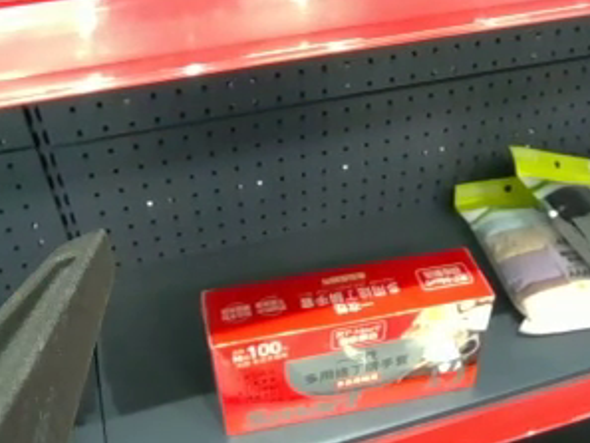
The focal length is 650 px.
When the grey metal shelf at (149, 438) and the dark perforated panel at (279, 169) are compared by camera distance, the farther is the dark perforated panel.
The depth of point (124, 332) is 685 mm.
Looking at point (173, 134) and the red cardboard box at (348, 338), the camera sits closer to the red cardboard box at (348, 338).
